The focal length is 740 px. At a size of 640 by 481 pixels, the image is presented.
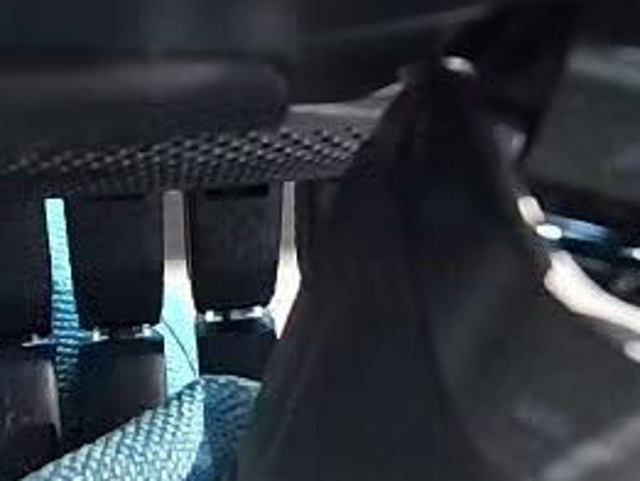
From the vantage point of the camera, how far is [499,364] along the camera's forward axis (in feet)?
0.182

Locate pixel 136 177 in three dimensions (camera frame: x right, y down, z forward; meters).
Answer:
(-0.020, -0.007, 0.079)

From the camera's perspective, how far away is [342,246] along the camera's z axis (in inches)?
2.77

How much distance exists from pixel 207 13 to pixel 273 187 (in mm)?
65

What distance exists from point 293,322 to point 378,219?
0.059ft

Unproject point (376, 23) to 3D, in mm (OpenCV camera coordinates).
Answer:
(4, -17, 62)

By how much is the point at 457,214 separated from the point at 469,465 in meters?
0.018

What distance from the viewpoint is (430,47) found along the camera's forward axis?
0.214 ft

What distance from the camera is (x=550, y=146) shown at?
0.059 metres

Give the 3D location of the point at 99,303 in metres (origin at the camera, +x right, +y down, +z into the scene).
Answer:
(-0.038, 0.011, 0.123)

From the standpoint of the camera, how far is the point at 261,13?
2.37 inches

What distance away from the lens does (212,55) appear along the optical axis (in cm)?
6.4

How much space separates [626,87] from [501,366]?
22 millimetres

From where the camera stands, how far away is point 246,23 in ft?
0.200

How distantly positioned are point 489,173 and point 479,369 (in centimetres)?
1.4

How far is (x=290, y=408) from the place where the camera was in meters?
0.074

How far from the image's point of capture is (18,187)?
79mm
